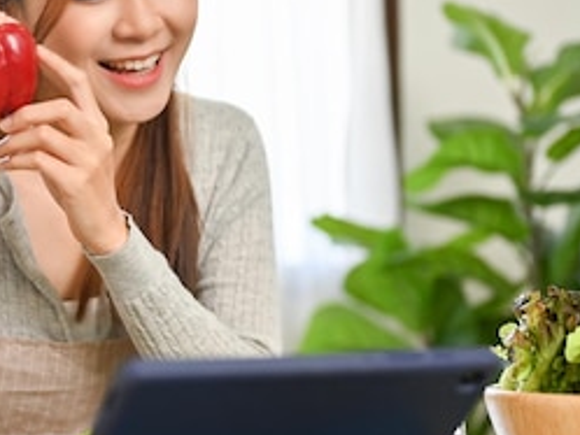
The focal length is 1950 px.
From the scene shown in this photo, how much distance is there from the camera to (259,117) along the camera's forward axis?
407 cm

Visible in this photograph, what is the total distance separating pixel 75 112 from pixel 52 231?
43 centimetres

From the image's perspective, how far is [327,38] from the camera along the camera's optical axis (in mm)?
4156

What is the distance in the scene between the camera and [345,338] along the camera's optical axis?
3.95 metres

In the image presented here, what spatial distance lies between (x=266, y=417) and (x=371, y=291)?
106 inches

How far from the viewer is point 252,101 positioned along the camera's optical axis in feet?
13.3

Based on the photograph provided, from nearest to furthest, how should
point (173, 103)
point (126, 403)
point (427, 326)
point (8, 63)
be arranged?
point (126, 403) < point (8, 63) < point (173, 103) < point (427, 326)

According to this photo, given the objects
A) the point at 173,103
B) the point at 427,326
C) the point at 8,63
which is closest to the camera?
the point at 8,63

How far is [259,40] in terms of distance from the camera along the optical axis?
405 cm

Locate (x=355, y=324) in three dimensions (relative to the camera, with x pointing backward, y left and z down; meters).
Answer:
(-3.96, -0.13, 0.22)

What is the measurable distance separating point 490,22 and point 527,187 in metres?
0.34

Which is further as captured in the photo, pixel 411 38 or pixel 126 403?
pixel 411 38

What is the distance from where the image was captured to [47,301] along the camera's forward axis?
7.40ft

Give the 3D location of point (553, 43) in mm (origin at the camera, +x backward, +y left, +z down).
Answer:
(-4460, -594, -395)

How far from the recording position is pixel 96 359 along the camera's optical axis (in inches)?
87.0

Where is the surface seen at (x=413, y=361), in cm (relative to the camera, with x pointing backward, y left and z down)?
(-132, -8, 10)

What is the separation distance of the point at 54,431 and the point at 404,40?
89.3 inches

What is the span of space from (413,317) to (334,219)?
263mm

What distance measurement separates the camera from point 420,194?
4336 mm

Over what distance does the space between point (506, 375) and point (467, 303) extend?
232cm

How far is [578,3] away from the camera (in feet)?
14.7

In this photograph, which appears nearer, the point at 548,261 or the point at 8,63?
the point at 8,63
